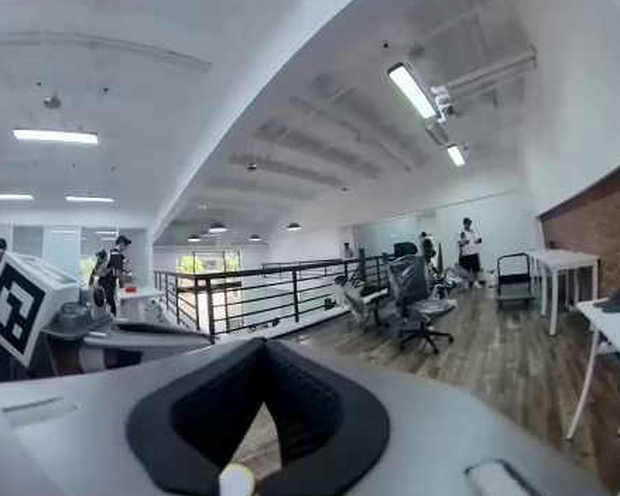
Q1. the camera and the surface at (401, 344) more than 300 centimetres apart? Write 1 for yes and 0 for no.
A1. 0

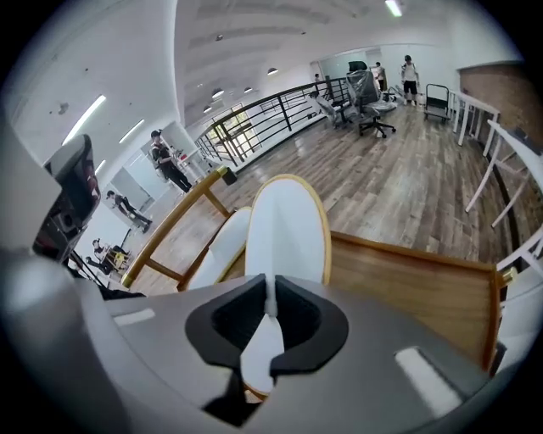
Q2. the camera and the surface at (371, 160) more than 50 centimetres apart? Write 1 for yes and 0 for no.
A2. 1

